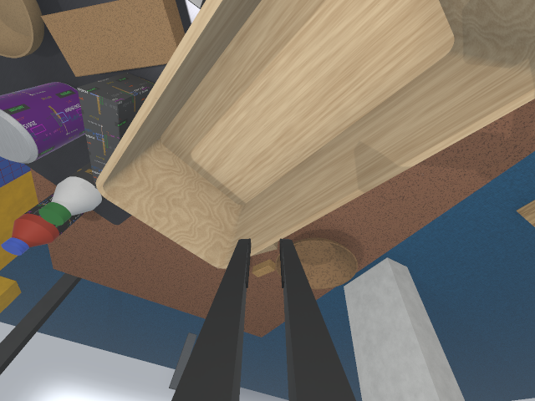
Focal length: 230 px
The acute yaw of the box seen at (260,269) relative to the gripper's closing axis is 41°.
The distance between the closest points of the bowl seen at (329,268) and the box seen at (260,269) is 0.029 metres.
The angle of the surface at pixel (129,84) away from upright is 0°.
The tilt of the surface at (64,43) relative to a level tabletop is 0°.
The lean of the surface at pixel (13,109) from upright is 0°.
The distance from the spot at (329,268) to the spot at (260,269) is 0.156 metres.
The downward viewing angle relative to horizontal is 51°.
